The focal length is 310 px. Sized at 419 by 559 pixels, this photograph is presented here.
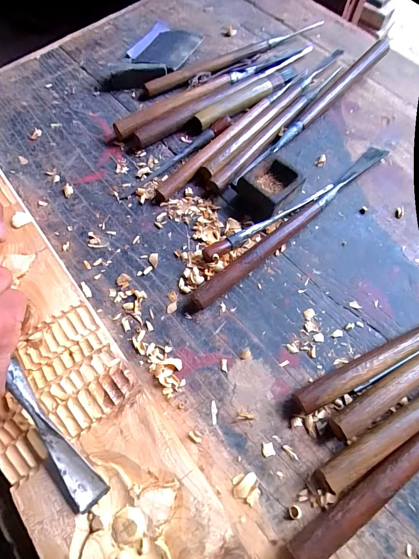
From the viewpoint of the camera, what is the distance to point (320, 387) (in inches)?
9.17

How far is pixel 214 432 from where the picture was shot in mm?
235

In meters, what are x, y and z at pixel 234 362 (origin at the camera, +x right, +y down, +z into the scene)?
(0.020, 0.068, 0.255)

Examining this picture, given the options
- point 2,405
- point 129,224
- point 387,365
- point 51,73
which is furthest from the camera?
point 51,73

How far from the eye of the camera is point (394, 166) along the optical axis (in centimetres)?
33.1

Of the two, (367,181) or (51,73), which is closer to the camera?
(367,181)

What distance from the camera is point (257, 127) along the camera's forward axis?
0.341 metres

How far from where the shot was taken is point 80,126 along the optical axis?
1.185 feet

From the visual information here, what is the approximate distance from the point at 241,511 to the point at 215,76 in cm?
42.6

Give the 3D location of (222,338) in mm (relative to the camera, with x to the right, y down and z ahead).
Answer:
(11, 50, 264)

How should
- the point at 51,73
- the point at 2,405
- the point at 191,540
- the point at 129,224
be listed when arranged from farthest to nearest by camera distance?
1. the point at 51,73
2. the point at 129,224
3. the point at 2,405
4. the point at 191,540

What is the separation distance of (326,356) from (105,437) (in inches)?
6.98

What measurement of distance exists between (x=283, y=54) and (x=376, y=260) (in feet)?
0.955

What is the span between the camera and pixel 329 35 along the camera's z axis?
16.34 inches

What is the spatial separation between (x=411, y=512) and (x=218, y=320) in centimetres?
19.0

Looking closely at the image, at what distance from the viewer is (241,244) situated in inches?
11.42

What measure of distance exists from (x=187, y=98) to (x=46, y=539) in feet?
1.316

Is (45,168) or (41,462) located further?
(45,168)

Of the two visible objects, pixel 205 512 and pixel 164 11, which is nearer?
pixel 205 512

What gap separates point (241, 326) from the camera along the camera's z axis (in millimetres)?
269

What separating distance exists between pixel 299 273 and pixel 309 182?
0.107 metres

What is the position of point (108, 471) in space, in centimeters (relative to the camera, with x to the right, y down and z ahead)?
(-6.4, 12.2, 19.9)

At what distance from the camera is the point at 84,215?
1.018 feet
